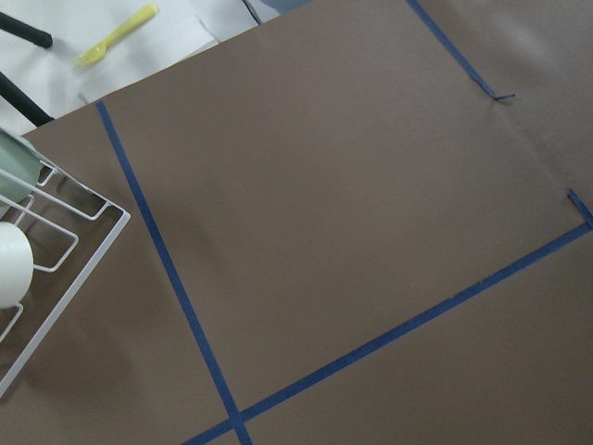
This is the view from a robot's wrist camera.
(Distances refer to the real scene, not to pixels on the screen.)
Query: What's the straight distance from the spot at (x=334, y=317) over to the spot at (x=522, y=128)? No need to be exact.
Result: Just about 29 centimetres.
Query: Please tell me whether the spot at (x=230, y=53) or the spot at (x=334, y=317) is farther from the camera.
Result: I think the spot at (x=230, y=53).
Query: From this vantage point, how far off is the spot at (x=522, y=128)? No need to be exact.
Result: I'd estimate 46 centimetres.
